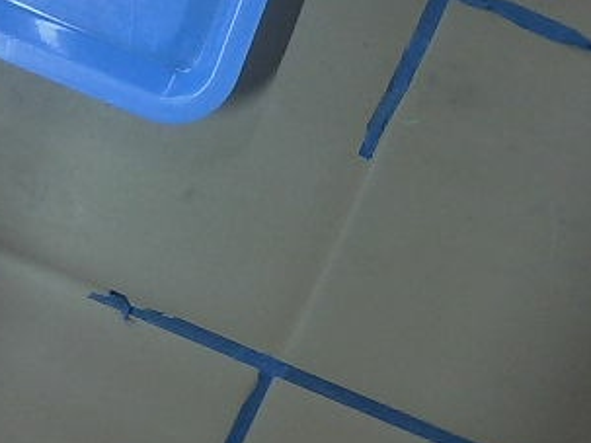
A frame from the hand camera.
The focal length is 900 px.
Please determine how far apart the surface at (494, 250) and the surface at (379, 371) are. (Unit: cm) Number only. 10
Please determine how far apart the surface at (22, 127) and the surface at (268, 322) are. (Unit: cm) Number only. 18
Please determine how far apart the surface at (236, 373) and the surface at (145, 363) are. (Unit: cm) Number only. 5
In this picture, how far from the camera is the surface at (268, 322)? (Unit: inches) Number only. 21
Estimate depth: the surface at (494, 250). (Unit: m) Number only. 0.50
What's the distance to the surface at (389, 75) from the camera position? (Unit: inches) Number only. 19
